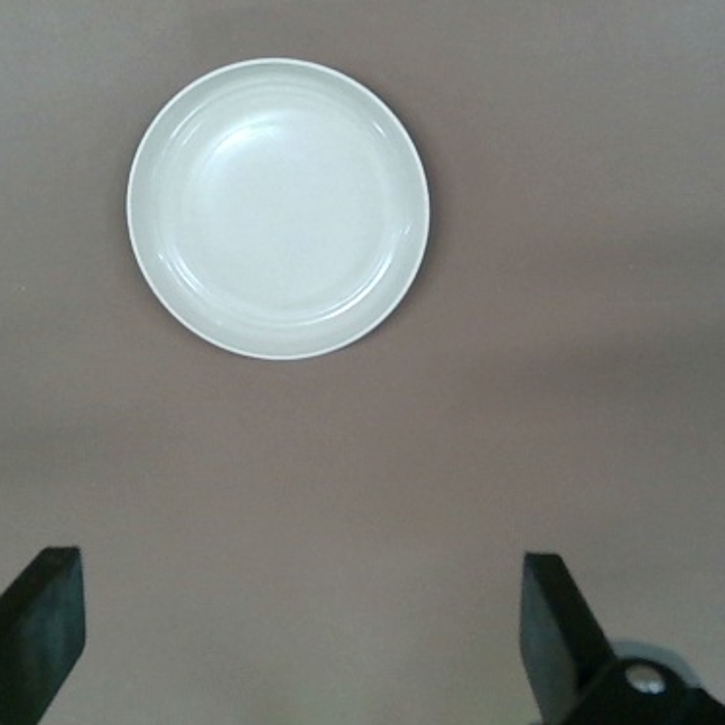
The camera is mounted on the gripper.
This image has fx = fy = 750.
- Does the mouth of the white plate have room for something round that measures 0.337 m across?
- No.
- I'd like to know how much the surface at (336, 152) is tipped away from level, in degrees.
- 3 degrees.
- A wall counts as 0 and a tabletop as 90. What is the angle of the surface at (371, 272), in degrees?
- 67 degrees.
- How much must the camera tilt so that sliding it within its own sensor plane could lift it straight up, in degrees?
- 71 degrees.
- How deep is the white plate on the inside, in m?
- 0.018 m.
